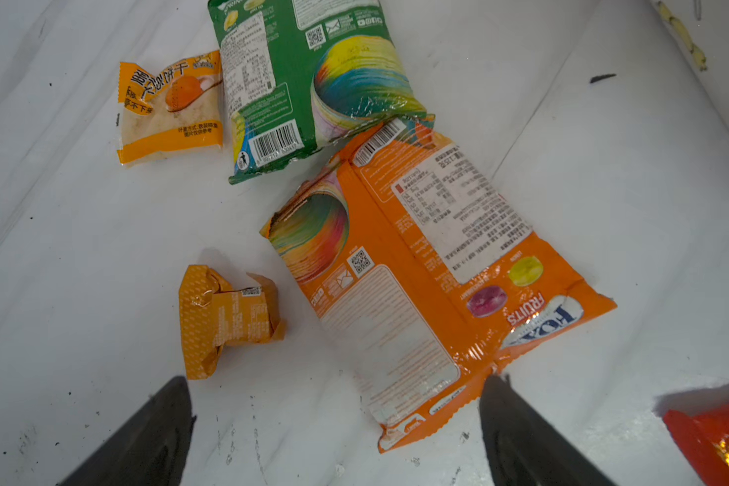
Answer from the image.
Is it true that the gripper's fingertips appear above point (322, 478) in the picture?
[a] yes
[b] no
a
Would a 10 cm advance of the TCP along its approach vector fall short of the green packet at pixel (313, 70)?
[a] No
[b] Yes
b
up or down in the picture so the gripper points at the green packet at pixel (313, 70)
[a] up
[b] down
a
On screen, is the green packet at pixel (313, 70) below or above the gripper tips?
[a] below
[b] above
b
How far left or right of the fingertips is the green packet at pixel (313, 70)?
1.2 cm to the left
